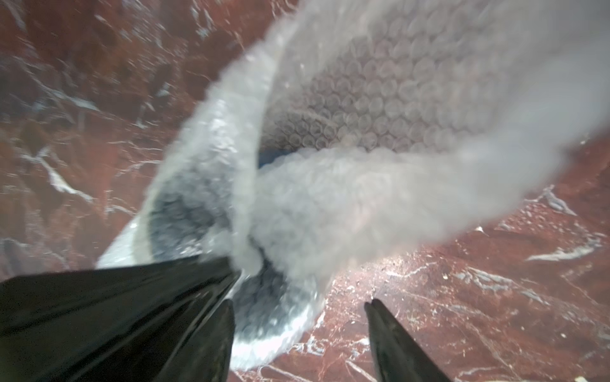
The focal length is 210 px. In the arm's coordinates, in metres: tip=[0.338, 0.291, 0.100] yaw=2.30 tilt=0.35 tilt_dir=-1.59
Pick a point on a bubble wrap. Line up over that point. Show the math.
Bubble wrap: pixel (429, 104)
Spot straight below the gripper: (329, 228)
Error right in the picture ≈ 0.062 m
Error up in the picture ≈ 0.089 m
Picture right, in the arm's axes = (cos(yaw), sin(yaw)) = (cos(2.30), sin(2.30)) = (-0.666, 0.746)
Picture up, in the arm's axes = (-sin(yaw), cos(yaw)) = (-0.746, -0.666)
Move = error right * picture right + error up * picture up = 0.062 * (-0.666, 0.746) + 0.089 * (-0.746, -0.666) = (-0.108, -0.013) m
Goal = tip + move = (0.338, 0.291) + (-0.108, -0.013) = (0.230, 0.278) m
Length of the move = sqrt((-0.108)^2 + (-0.013)^2) = 0.109 m
Already lined up (within 0.02 m)? 0.109 >= 0.02, so no
